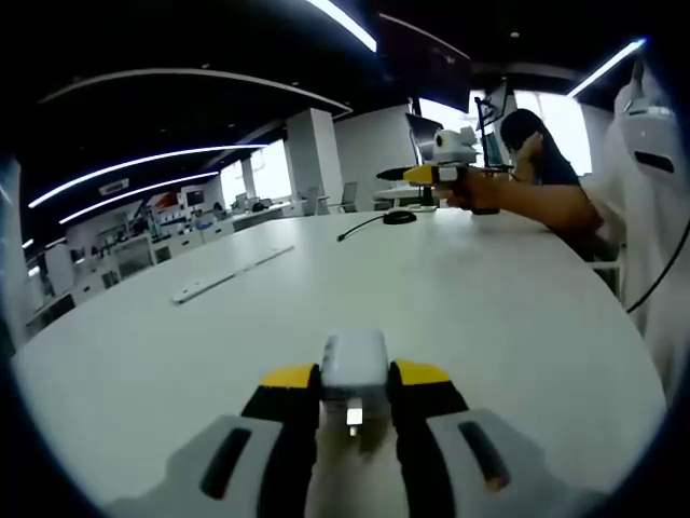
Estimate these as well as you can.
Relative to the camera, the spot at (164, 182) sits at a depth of 466.6 cm.
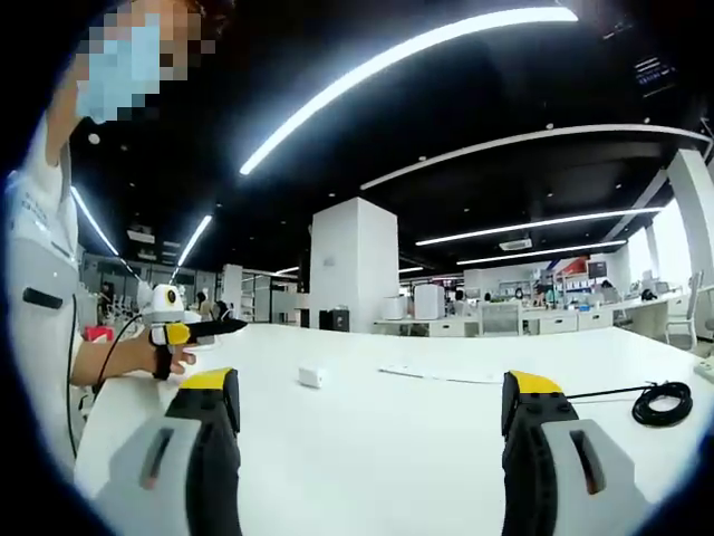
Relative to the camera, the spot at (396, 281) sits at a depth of 395.4 cm.
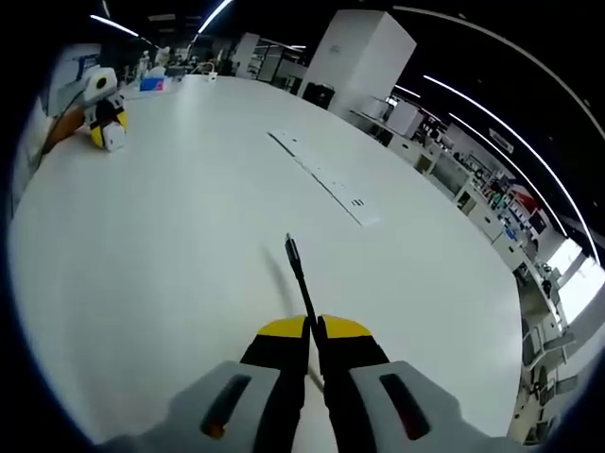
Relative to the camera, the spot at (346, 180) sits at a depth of 34.0 cm.
